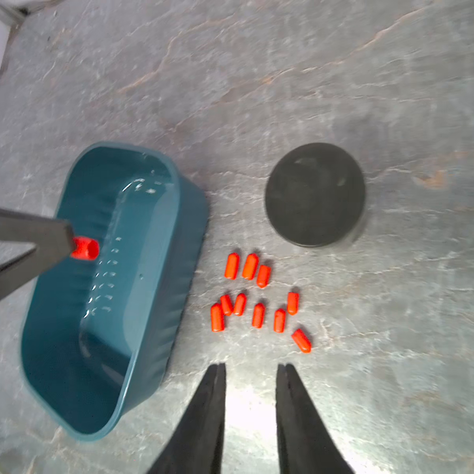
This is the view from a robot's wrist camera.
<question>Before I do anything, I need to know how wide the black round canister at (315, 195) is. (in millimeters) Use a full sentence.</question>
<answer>Measured across, the black round canister at (315, 195) comes to 67 millimeters.</answer>
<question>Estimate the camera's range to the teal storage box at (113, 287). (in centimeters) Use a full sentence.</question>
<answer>Measured from the camera, the teal storage box at (113, 287) is 32.3 centimeters away.</answer>
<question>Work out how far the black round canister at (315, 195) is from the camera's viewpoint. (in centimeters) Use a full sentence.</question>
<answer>The distance from the camera to the black round canister at (315, 195) is 17.9 centimeters.</answer>
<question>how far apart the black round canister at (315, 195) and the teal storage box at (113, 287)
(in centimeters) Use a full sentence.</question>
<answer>The real-world distance between the black round canister at (315, 195) and the teal storage box at (113, 287) is approximately 26.8 centimeters.</answer>
